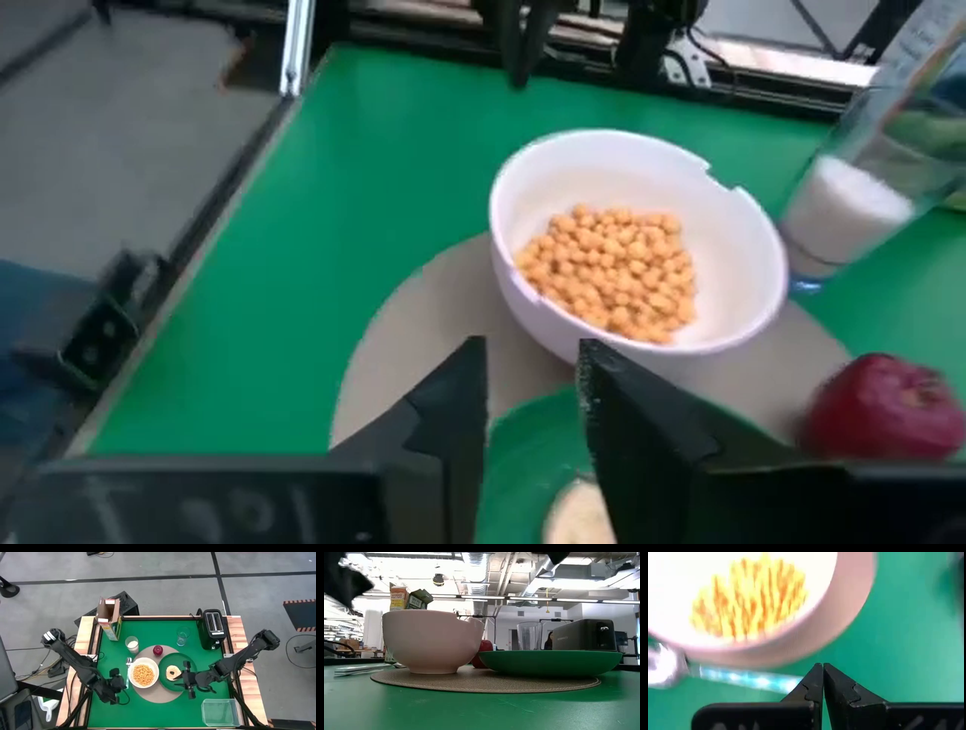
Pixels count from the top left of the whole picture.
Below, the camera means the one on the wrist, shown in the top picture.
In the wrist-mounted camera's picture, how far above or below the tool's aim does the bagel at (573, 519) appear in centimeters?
That's 15 cm down, gripper frame.

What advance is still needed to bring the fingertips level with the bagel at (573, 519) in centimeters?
Looks like 10 cm.

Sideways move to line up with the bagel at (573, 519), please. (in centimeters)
For the bagel at (573, 519): 3 cm right.

